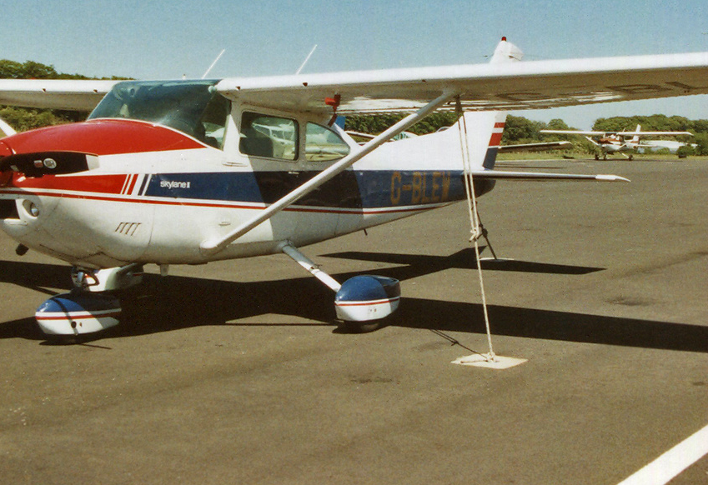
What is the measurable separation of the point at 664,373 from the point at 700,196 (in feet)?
80.5

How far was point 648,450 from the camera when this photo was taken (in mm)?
4630

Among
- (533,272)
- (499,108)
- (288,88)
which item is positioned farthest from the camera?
(533,272)

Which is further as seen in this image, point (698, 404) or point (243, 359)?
point (243, 359)

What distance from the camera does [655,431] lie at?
16.3ft

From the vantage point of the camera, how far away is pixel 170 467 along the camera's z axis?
4209mm

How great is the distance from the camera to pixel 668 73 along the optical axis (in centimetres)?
654

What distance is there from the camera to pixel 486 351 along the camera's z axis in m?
7.00

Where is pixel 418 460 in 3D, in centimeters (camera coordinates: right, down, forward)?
(35, 118, 442)

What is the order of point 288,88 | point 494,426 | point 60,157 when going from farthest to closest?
point 288,88
point 60,157
point 494,426

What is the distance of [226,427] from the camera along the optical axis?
193 inches

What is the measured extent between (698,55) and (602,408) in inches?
113

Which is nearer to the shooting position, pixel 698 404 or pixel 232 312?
pixel 698 404

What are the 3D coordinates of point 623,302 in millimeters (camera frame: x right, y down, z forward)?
(3076, 680, 9419)

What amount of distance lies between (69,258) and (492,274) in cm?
630

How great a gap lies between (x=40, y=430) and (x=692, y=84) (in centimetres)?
582

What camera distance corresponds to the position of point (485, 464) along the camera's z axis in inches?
172

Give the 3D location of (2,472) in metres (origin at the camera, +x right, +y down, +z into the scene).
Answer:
(-1.82, 1.19, 4.08)

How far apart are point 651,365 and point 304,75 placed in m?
3.99

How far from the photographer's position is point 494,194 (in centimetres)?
3003

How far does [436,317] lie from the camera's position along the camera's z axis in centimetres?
849

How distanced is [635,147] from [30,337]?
77.2 m

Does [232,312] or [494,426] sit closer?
[494,426]
